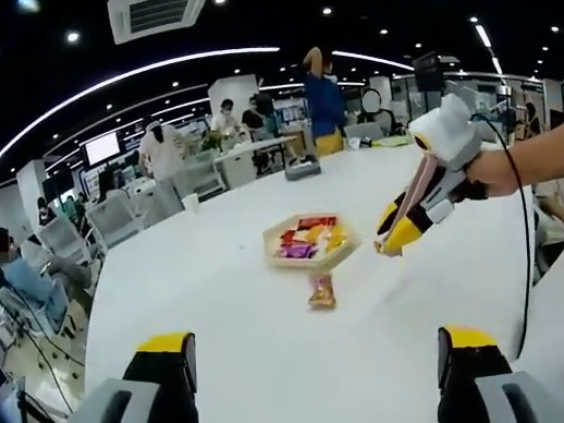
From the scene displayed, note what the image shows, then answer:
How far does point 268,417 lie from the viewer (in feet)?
0.608

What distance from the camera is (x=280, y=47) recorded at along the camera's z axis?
3.803 meters

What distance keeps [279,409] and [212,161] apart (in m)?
2.877

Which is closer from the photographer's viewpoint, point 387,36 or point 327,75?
point 327,75

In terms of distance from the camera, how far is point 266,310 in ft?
1.167

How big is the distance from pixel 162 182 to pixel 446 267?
2403mm

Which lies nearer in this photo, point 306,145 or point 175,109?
point 306,145

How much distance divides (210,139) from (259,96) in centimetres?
144.4

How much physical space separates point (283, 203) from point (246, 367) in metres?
0.583

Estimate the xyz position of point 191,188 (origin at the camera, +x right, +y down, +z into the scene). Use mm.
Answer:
(-960, -252, 2294)

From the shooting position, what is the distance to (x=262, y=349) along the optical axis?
0.283m

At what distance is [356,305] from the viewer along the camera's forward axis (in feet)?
1.033

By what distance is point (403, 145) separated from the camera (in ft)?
4.424

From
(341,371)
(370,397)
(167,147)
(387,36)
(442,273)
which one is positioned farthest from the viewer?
(387,36)

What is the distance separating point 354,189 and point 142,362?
2.545 ft

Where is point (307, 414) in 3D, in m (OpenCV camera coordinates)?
(0.019, 0.222, 0.180)

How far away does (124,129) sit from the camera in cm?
501.9

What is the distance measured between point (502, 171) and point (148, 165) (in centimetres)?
253.6

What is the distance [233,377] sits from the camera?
0.245 metres

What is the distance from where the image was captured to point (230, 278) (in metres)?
0.461

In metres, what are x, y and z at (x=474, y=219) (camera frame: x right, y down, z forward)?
(0.463, 0.012, 0.418)

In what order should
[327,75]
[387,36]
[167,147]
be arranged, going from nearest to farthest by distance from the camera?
[327,75] → [167,147] → [387,36]

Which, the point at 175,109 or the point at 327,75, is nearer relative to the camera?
the point at 327,75
